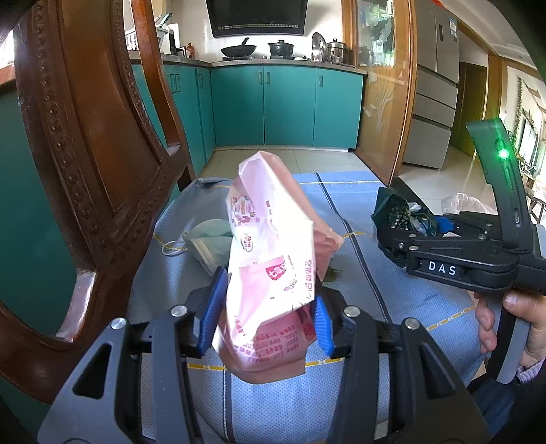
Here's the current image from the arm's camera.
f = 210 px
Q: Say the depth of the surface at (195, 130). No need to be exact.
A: 117 cm
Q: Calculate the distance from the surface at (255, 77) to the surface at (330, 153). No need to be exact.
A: 91 cm
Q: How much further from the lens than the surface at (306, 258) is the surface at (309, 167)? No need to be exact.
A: 139 cm
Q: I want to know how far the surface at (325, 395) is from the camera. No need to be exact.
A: 12 cm
